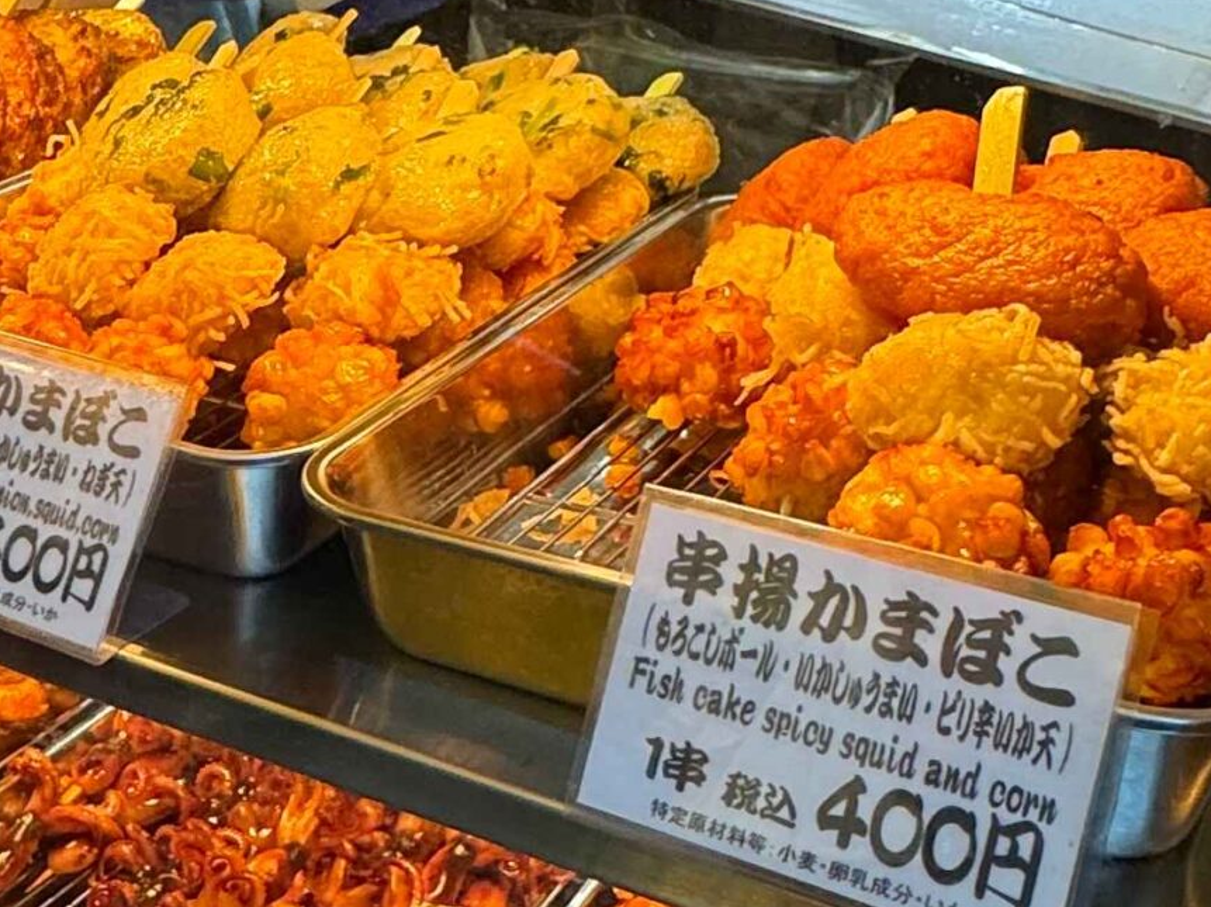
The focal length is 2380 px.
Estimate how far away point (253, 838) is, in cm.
82.7
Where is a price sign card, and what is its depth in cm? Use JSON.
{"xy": [860, 717], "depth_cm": 48.7}
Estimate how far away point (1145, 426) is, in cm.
56.1
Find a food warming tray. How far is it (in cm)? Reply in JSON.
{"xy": [590, 519], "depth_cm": 62.7}
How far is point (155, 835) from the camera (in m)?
0.833
